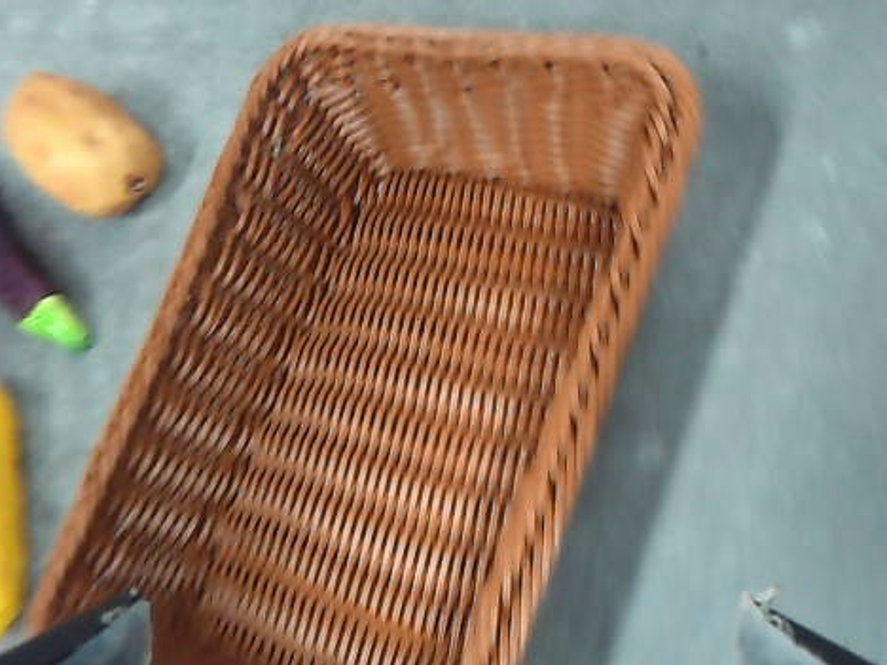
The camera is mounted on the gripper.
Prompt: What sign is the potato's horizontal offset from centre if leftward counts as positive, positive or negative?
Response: positive

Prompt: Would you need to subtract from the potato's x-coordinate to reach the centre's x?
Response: no

